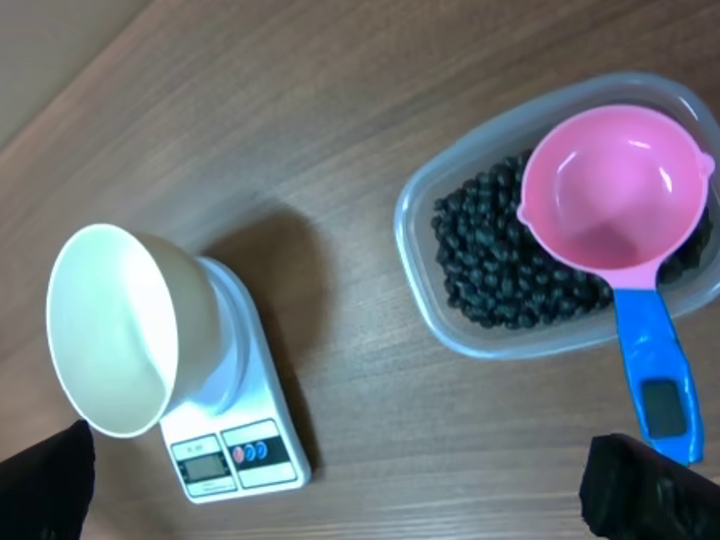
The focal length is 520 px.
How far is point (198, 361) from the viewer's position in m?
0.389

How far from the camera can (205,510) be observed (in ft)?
1.661

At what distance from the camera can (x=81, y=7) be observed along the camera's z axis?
48.8 centimetres

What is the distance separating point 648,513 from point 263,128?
0.412 m

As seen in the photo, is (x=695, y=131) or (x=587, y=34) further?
(x=587, y=34)

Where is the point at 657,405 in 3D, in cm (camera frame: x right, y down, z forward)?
(13.3, 6.0, 23.5)

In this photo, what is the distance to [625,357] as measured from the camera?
0.779 feet

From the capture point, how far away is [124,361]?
46.4 centimetres

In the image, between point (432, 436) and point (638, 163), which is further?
point (432, 436)

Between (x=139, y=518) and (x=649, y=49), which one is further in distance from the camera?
(x=139, y=518)

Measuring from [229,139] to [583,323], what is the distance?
0.333m

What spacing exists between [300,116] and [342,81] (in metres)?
0.046

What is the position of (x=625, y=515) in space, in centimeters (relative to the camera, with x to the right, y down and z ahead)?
(4.4, 4.1, 8.7)

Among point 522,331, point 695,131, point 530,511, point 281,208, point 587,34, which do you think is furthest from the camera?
point 281,208

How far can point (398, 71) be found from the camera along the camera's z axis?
374mm

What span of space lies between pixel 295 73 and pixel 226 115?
81mm

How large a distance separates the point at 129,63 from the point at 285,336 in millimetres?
327

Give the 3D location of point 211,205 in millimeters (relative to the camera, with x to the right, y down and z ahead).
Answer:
(-136, -59, 476)

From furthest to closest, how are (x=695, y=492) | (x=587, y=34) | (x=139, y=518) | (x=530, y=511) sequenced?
(x=139, y=518) > (x=530, y=511) > (x=587, y=34) > (x=695, y=492)

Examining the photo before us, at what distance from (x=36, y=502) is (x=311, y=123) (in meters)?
0.371

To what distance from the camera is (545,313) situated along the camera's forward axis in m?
0.280

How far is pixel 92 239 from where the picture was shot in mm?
412

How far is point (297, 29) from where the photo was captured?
417 millimetres
